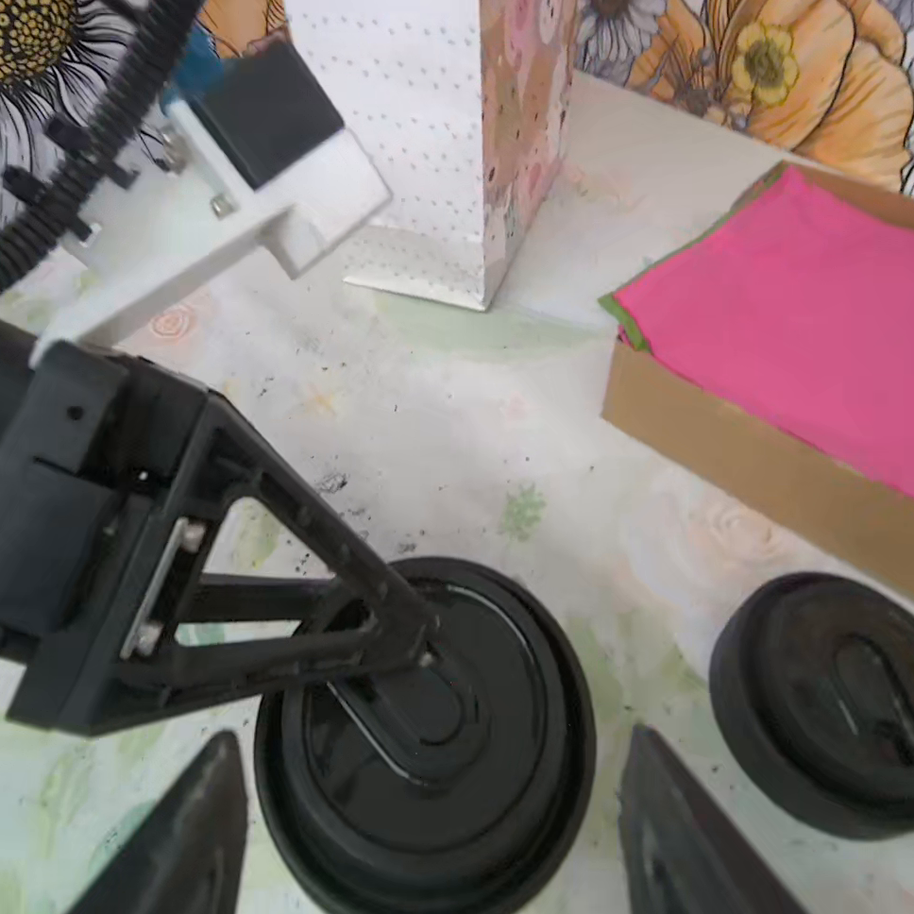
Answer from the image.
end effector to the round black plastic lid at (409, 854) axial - 0.021 meters
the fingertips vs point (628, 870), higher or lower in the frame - higher
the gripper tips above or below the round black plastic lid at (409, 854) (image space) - above
